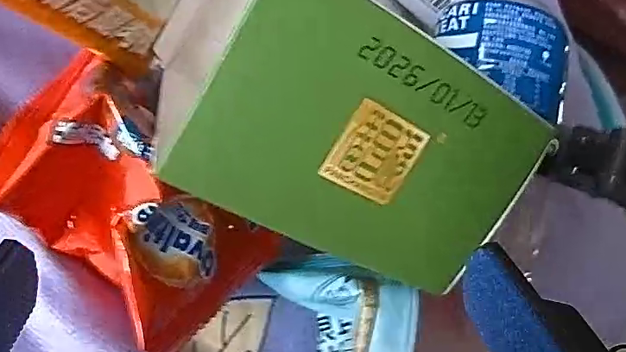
Which half of the photo should I crop off to remove the orange-red snack wrapper, left or right?

Left.

Which side of the orange-red snack wrapper do I nudge, left or right, so it ends up closer to the middle of the image?

Left.

